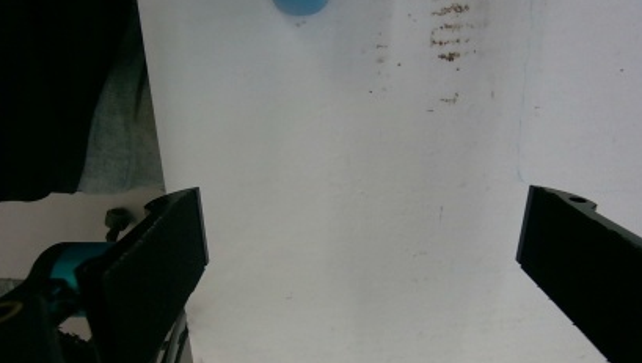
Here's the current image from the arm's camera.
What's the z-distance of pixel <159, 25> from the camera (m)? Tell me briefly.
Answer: Looks like 0.260 metres.
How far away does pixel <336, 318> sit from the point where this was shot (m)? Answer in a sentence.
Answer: I'd say 0.325 metres.
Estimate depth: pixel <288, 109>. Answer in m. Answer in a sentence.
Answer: The depth is 0.275 metres.
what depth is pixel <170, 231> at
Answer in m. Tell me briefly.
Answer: Roughly 0.081 metres from the viewpoint.
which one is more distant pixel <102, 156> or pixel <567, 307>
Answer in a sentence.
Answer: Pixel <102, 156> lies farther out.
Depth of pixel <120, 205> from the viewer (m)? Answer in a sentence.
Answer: Its depth is about 0.987 metres.
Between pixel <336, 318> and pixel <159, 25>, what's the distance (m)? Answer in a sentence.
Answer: I'd say 0.292 metres.
